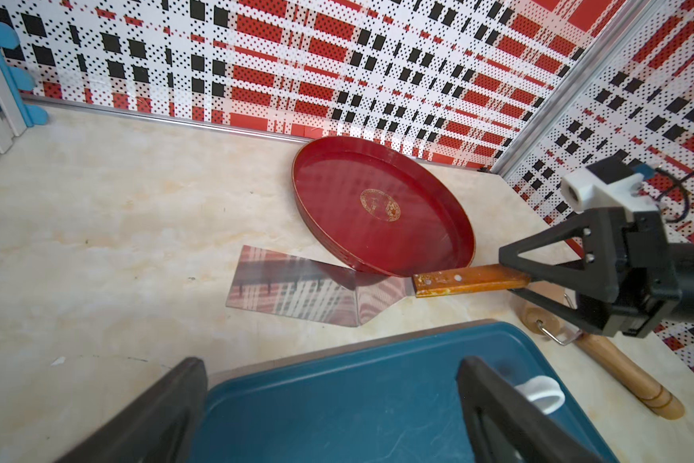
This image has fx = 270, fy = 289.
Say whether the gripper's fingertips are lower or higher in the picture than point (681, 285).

Lower.

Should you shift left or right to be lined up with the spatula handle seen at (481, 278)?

Right.

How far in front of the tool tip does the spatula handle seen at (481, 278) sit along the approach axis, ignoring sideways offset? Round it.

About 0.16 m.

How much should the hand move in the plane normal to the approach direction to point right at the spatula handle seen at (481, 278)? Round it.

Right: 0.16 m / down: 0.08 m.

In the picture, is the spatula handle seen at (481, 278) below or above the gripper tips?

Above.

